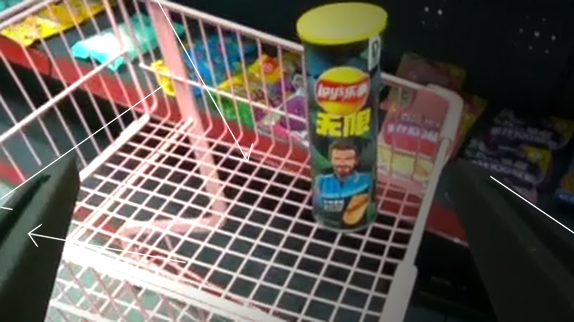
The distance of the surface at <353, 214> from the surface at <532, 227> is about thirty-seven centimetres.
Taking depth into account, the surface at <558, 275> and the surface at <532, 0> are seventy-eight centimetres apart.
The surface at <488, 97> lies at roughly eighty-six centimetres from the camera.
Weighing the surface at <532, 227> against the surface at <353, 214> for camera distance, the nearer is the surface at <532, 227>.
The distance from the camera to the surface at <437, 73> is eighty-seven centimetres.
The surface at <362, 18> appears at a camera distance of thirty-nine centimetres.
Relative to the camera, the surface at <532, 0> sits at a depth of seventy-six centimetres.
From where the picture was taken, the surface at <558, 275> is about nine centimetres away.
